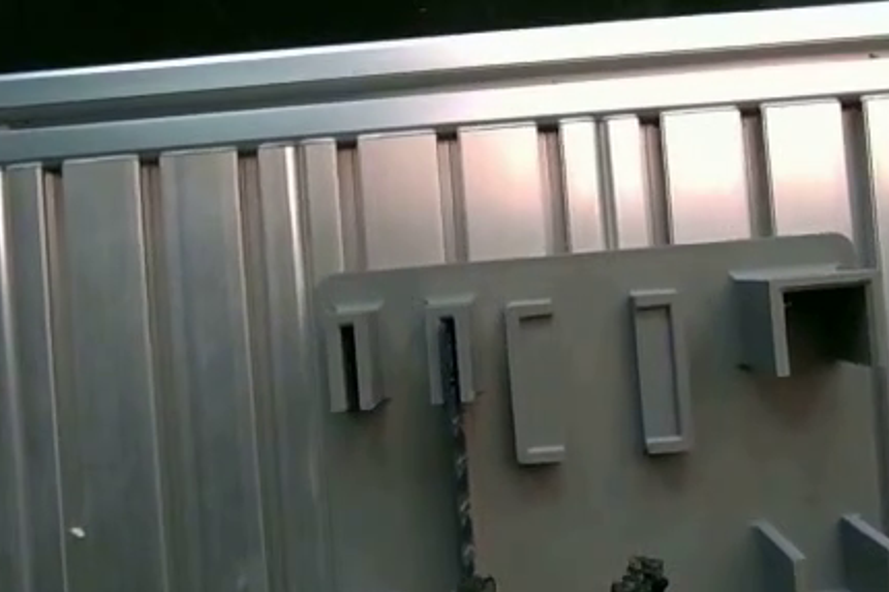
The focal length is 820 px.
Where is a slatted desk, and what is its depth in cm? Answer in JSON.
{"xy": [104, 429], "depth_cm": 32.0}
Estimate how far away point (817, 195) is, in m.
0.318
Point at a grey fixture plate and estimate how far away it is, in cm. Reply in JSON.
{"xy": [724, 472], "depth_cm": 31.0}
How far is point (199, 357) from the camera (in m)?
0.321
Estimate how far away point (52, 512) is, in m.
0.320
